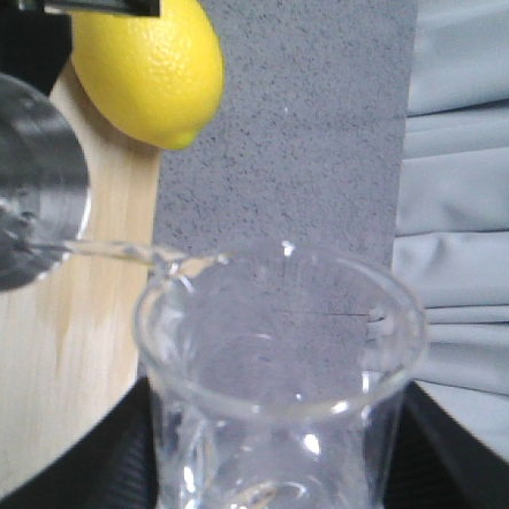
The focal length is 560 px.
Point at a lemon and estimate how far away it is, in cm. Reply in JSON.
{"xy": [151, 71], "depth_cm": 23.9}
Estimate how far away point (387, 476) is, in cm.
10.8
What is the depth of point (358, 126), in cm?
51.2
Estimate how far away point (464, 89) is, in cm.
55.1
